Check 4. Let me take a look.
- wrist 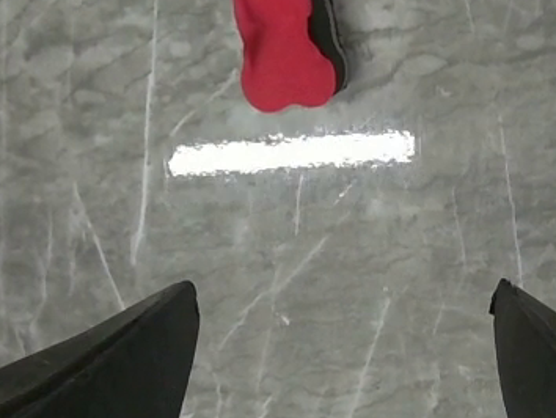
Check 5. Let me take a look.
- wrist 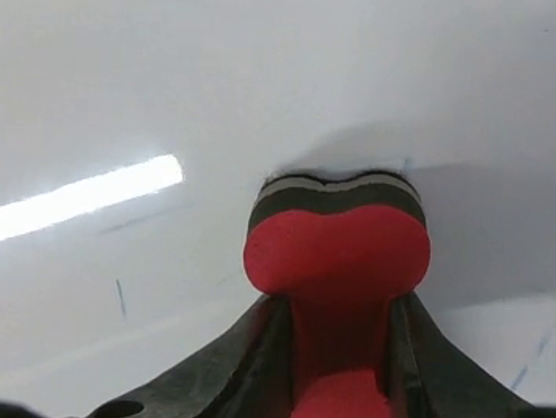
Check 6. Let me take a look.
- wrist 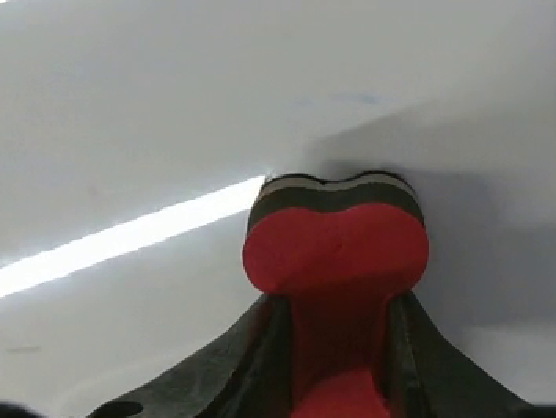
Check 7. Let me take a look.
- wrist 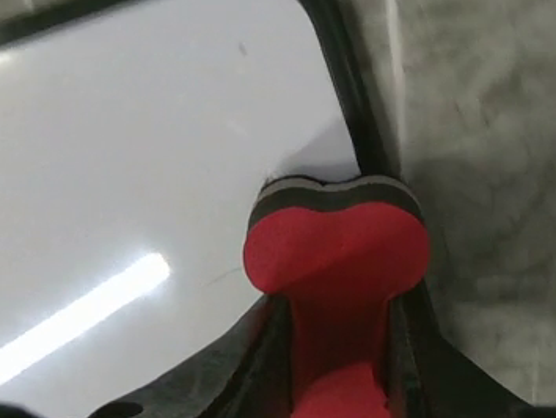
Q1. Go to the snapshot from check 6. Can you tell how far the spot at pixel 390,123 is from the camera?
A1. approximately 135 mm

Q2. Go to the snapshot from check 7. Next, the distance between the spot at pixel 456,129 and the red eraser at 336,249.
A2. approximately 35 mm

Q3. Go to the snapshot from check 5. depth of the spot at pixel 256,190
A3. approximately 144 mm

